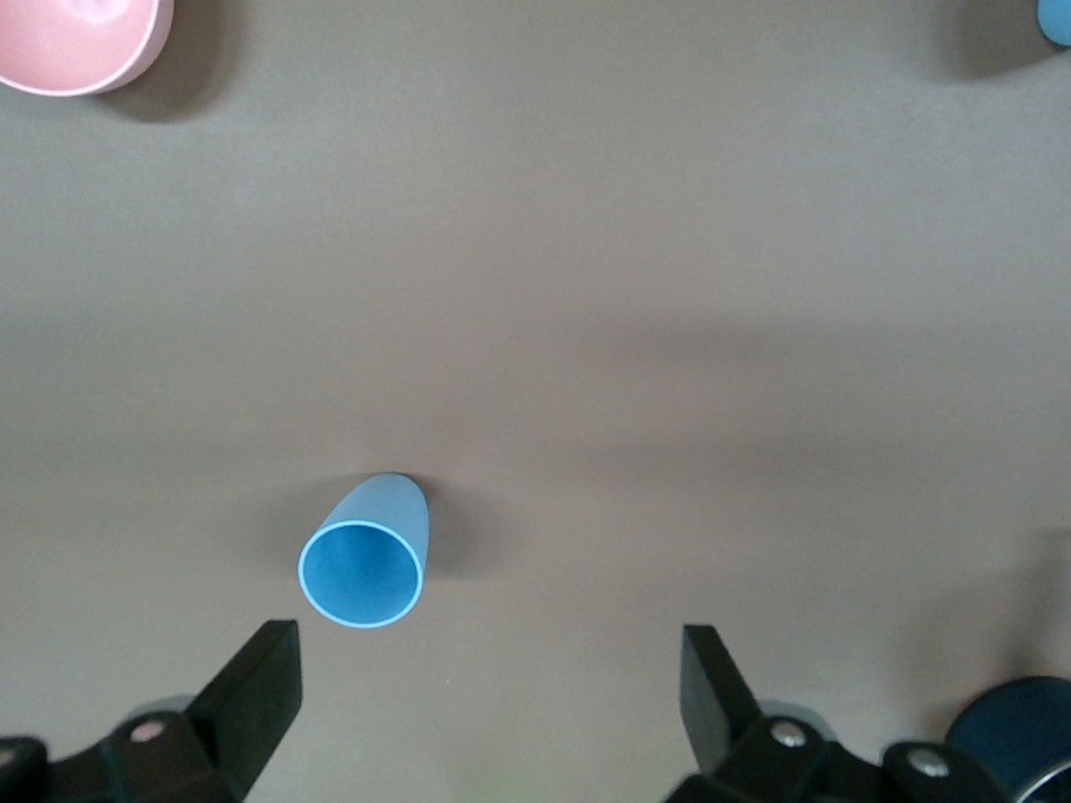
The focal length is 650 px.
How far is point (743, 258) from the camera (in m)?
0.461
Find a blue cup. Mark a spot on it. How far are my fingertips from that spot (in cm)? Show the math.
Where the fingertips would meet: pixel (496, 639), depth ≈ 16.4 cm
Blue cup: pixel (362, 564), depth ≈ 47.6 cm
Forward = object depth - fingertip depth = 47.6 - 16.4 = 31.2 cm
Right of the fingertips ≈ -12.0 cm
Down from the fingertips ≈ 5.9 cm
Distance = √(forward² + right² + down²) = √(31.2² + (-12.0)² + 5.9²) = 33.9 cm
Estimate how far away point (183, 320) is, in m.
0.464
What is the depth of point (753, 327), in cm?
47.6
